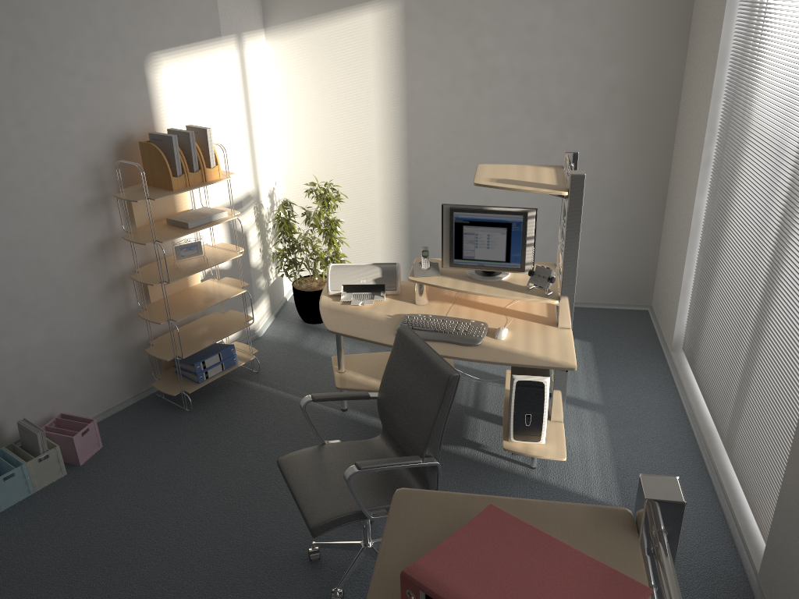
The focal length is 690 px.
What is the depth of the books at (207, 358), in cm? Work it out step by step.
Opposite edges: (182, 370), (234, 346)
Real size: about 37.4 cm
Size in pixels = sqrt((234 - 182)^2 + (370 - 346)^2) = 57 px
Depth = focal length * real size / size in pixels = 690 * 37.4 / 57 = 452.7 cm
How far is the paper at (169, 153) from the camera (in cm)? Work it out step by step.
Opposite edges: (152, 132), (181, 175)
Real size: about 30.1 cm
Size in pixels = sqrt((181 - 152)^2 + (175 - 132)^2) = 52 px
Depth = focal length * real size / size in pixels = 690 * 30.1 / 52 = 399.4 cm
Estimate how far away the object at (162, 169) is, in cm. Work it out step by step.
Opposite edges: (149, 141), (150, 186)
Real size: about 25.9 cm
Size in pixels = sqrt((150 - 149)^2 + (186 - 141)^2) = 45 px
Depth = focal length * real size / size in pixels = 690 * 25.9 / 45 = 397.1 cm
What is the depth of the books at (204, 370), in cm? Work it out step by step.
Opposite edges: (182, 375), (237, 359)
Real size: about 37.6 cm
Size in pixels = sqrt((237 - 182)^2 + (375 - 359)^2) = 57 px
Depth = focal length * real size / size in pixels = 690 * 37.6 / 57 = 455.2 cm
